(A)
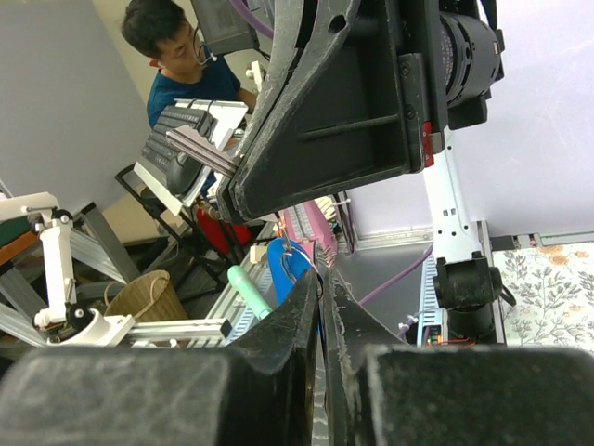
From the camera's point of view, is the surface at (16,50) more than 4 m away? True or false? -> False.
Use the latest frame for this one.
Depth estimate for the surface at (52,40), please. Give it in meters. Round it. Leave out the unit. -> 2.1
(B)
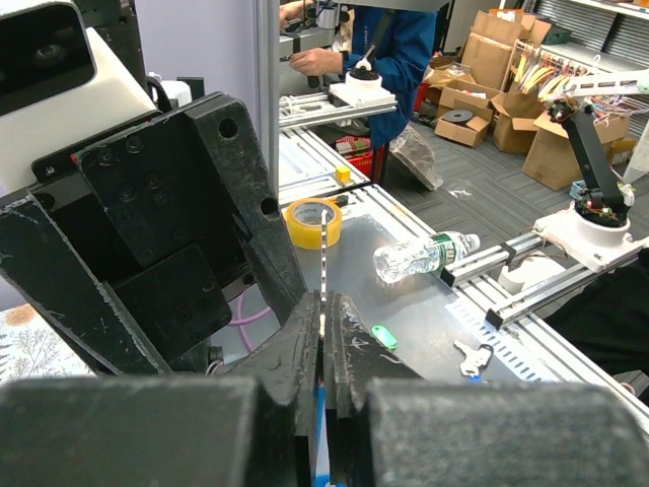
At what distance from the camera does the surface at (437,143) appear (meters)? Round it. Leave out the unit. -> 3.1
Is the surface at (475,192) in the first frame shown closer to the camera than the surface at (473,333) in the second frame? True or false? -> False.
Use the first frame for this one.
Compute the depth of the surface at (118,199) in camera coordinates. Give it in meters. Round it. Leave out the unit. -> 2.3
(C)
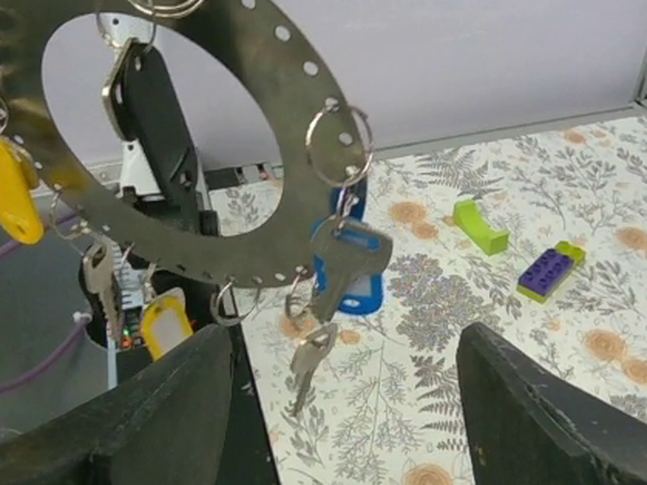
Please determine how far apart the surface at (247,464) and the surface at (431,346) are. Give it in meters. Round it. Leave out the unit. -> 0.2
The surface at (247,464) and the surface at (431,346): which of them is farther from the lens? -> surface at (431,346)
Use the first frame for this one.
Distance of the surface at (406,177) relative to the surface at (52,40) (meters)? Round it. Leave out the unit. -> 2.1
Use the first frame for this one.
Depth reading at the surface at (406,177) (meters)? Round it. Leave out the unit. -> 0.8
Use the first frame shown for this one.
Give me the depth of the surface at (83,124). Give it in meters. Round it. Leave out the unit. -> 2.2
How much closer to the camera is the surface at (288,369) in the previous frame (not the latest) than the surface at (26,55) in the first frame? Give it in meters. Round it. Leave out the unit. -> 1.9
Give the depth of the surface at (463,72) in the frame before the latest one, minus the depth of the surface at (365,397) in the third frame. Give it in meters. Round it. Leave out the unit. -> 2.9
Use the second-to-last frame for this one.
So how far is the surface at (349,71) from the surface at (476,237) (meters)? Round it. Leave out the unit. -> 0.8
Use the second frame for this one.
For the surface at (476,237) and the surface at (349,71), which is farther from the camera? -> surface at (349,71)
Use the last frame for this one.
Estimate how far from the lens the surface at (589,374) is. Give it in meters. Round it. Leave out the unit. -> 0.6
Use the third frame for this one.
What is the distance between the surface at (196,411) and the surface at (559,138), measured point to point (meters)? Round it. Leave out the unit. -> 0.9
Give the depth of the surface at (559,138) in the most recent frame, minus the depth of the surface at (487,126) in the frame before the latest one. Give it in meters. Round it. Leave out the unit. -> -2.2
